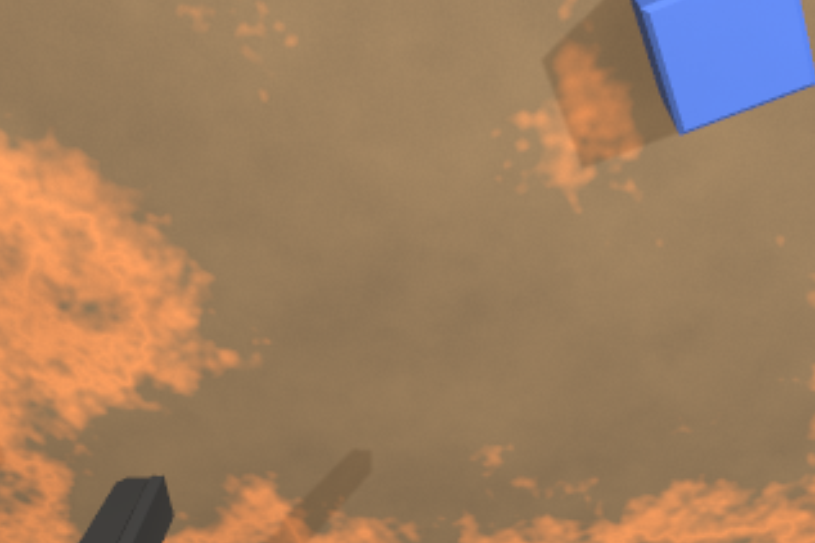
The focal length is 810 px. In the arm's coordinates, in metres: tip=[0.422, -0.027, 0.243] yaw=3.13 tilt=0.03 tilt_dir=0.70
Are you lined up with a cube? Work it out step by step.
Cube: at (723, 29)
Where the gripper would land: (521, 115)
Gap right in the image ~ 0.043 m
Gap up in the image ~ 0.032 m
Image right, in the arm's axes = (cos(yaw), sin(yaw)) = (cos(3.13), sin(3.13)) = (-1.000, 0.012)
Image up, in the arm's axes = (-sin(yaw), cos(yaw)) = (-0.012, -1.000)
Move = gap right * image right + gap up * image up = 0.043 * (-1.000, 0.012) + 0.032 * (-0.012, -1.000) = (-0.043, -0.031) m
Goal = tip + move = (0.422, -0.027) + (-0.043, -0.031) = (0.379, -0.058) m
Distance to move = sqrt((-0.043)**2 + (-0.031)**2) = 0.053 m
Lined up (within 0.02 m)? 0.053 >= 0.02, so no
